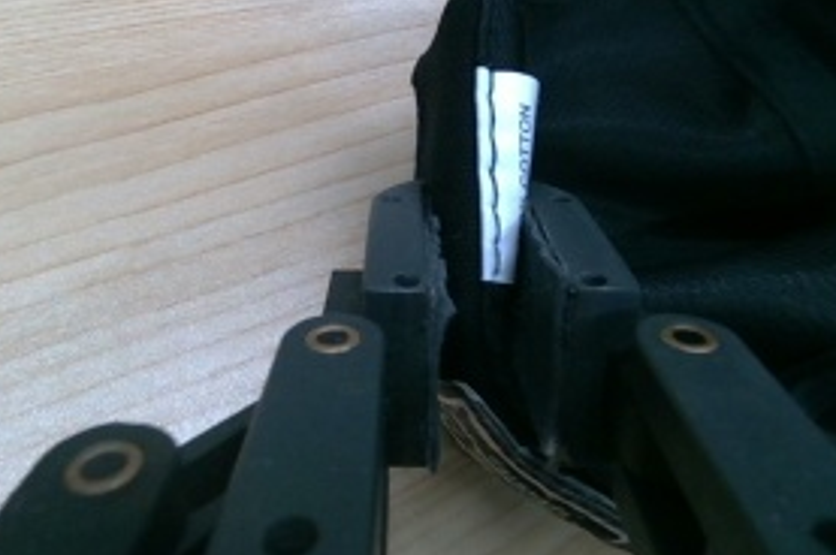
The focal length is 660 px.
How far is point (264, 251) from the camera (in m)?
0.14
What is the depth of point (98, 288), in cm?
12.5
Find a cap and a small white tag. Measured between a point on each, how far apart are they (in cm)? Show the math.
Cap: pixel (759, 140), depth ≈ 12.7 cm
Small white tag: pixel (505, 173), depth ≈ 9.0 cm
Difference in the image plane ≈ 5.6 cm
Depth difference = 12.7 − 9.0 = 3.7 cm
Total distance = √(difference in the image plane² + depth difference²) = √(5.6² + 3.7²) = 6.7 cm
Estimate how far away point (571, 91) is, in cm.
12.8
